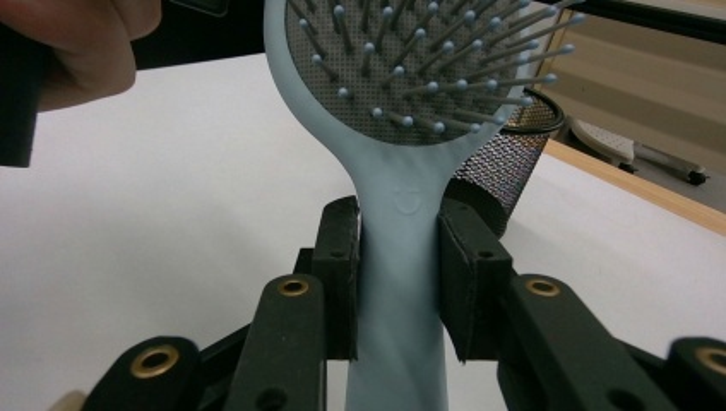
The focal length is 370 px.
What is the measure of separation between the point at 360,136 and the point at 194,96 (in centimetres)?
38.9

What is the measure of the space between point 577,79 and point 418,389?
146.5cm

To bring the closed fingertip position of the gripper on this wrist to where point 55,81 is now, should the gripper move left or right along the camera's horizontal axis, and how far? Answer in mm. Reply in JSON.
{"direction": "left", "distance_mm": 110}

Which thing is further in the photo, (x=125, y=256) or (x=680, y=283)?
(x=680, y=283)

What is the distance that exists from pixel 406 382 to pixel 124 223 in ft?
0.79

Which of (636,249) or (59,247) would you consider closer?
(59,247)

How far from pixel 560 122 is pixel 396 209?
186 mm

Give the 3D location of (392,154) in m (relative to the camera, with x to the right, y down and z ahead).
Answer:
(0.008, -0.012, 0.089)

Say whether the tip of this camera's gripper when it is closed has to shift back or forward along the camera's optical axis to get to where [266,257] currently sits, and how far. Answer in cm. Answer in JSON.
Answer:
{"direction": "forward", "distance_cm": 12.9}

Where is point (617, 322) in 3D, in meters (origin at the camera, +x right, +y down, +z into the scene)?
(0.163, 0.074, 0.234)

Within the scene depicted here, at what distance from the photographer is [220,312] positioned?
0.21m

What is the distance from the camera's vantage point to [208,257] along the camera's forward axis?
0.23 meters

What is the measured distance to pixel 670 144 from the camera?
115.4cm

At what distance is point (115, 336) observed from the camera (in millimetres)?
187

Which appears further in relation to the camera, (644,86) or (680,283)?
(644,86)

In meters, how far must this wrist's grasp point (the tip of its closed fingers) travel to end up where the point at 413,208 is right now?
0.03

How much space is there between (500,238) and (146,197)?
268mm

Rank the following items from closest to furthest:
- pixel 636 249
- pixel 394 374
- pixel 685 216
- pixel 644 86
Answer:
pixel 394 374 → pixel 636 249 → pixel 685 216 → pixel 644 86

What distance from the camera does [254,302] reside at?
214 mm

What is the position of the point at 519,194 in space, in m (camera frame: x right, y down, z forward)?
(0.113, -0.009, 0.266)

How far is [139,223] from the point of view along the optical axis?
25.1 cm

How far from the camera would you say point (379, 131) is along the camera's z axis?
0.292ft

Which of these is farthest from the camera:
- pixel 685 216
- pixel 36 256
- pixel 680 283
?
pixel 685 216

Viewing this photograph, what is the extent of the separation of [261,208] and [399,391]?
0.22 m

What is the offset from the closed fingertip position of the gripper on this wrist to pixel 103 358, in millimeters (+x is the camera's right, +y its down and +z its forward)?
(-133, 65, 65)

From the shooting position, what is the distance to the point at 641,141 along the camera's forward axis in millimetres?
1202

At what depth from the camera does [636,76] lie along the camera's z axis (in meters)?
1.14
